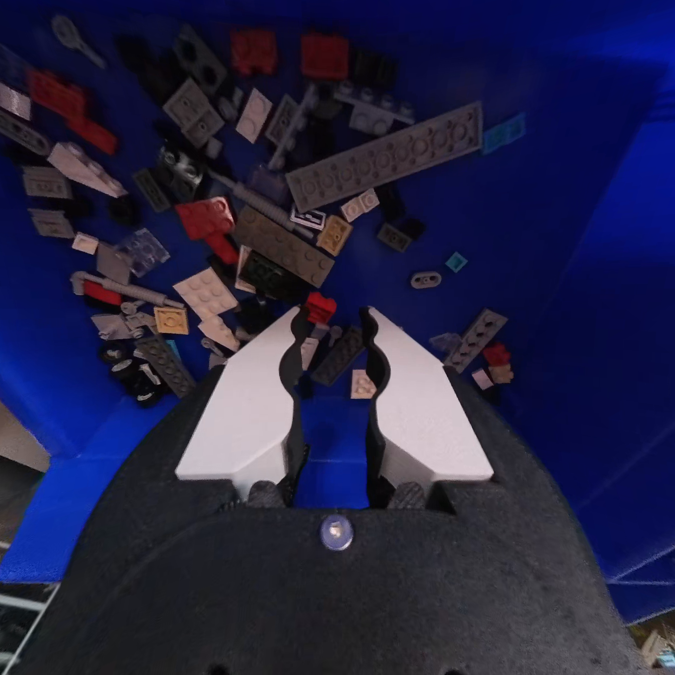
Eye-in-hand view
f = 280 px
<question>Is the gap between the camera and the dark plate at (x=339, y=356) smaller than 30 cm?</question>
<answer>Yes.</answer>
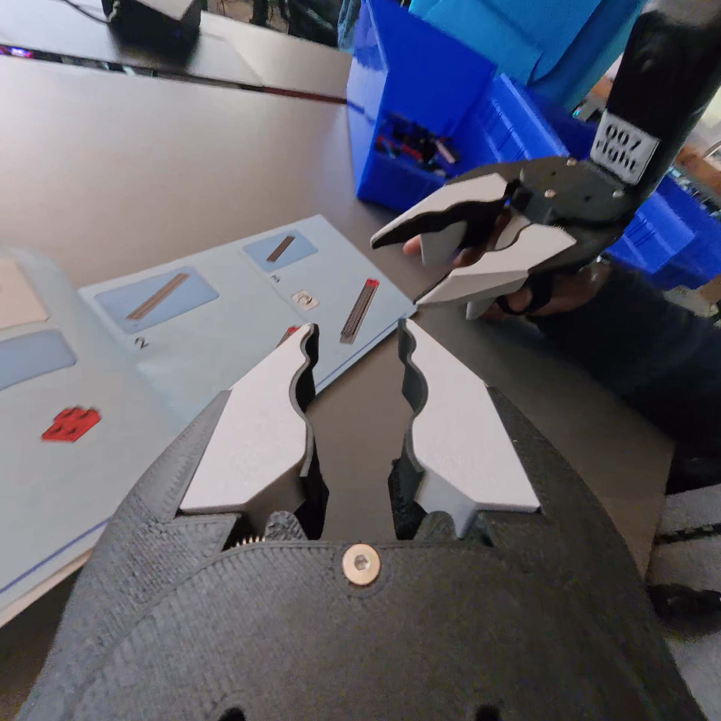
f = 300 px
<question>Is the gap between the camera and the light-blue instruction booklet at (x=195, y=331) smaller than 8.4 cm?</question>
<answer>No.</answer>
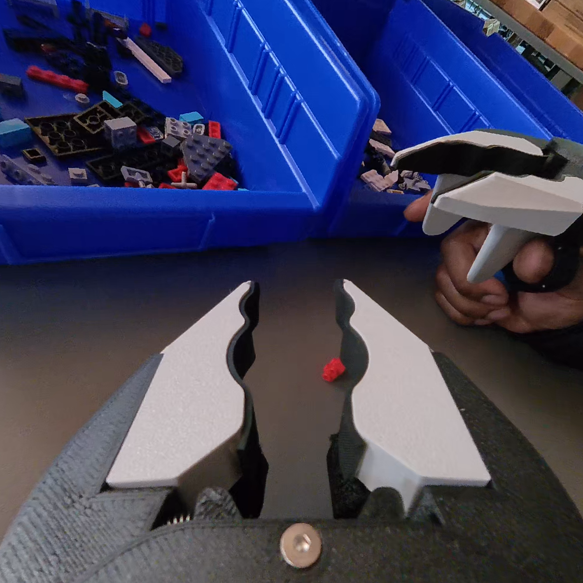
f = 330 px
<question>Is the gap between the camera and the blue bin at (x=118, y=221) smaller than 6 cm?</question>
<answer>No.</answer>
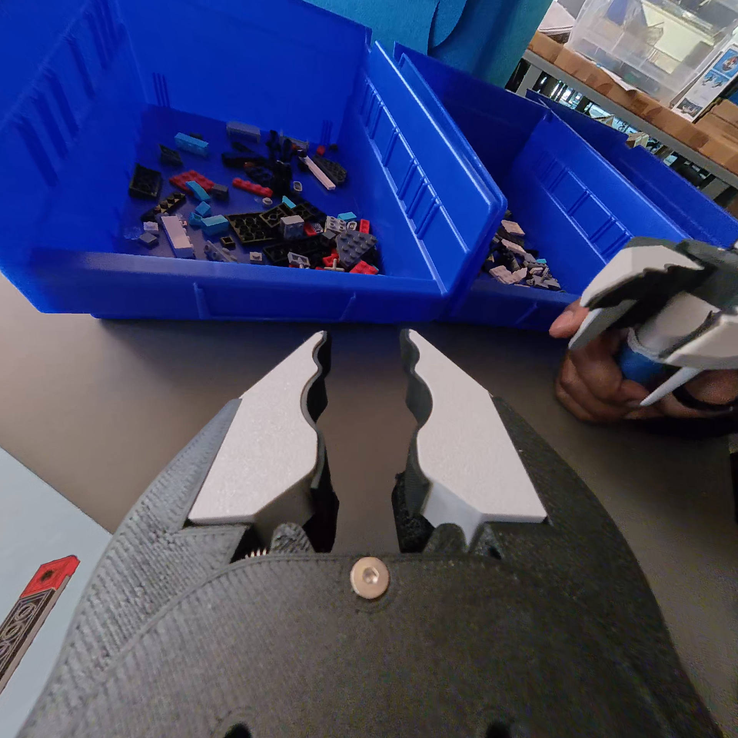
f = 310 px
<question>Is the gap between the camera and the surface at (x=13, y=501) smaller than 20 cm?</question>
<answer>Yes.</answer>
